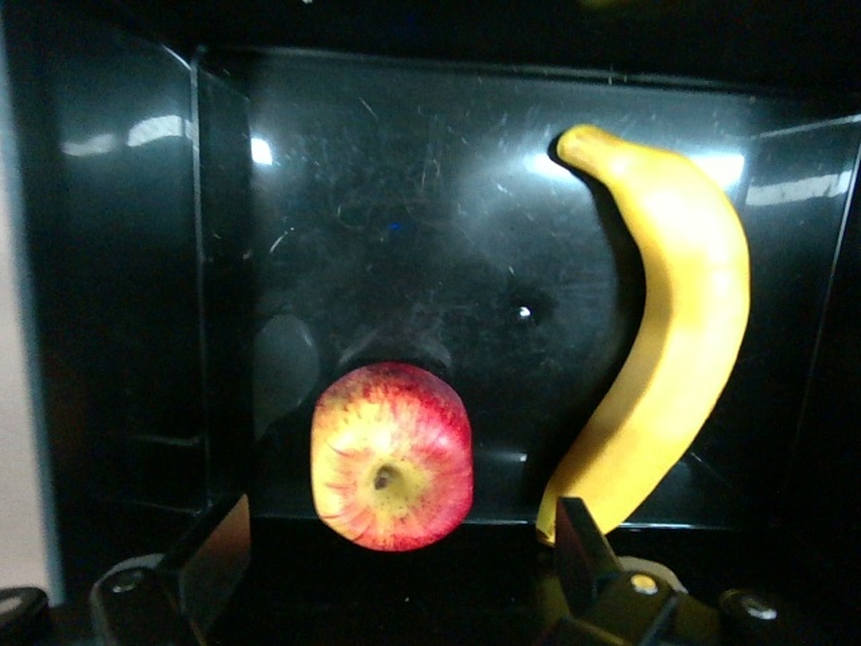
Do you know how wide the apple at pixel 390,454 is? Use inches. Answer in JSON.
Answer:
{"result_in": 2.4}
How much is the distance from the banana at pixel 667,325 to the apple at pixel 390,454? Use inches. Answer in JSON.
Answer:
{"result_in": 4.9}
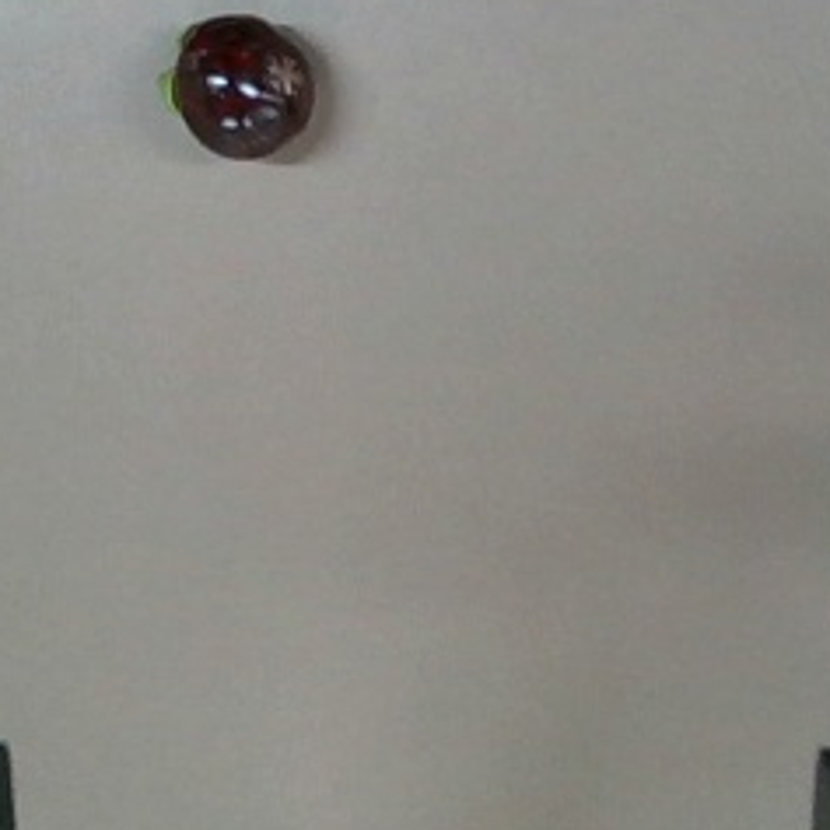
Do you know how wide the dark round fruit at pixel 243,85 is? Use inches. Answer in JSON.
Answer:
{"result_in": 2.3}
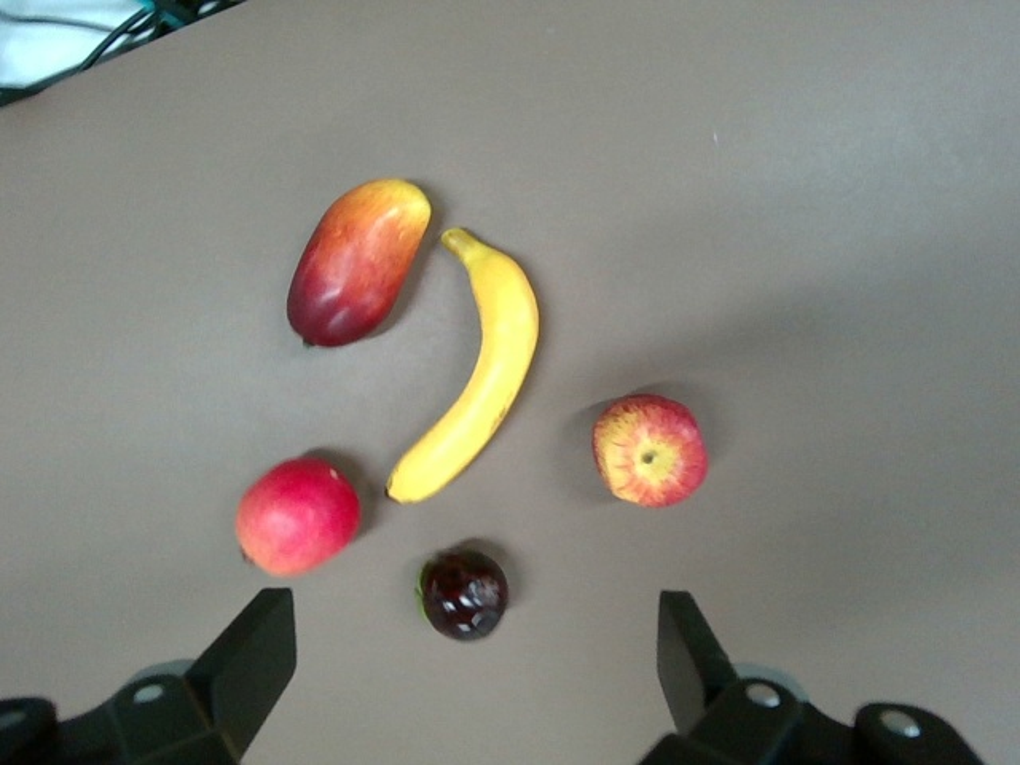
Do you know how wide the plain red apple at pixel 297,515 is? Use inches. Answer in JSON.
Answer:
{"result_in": 3.2}
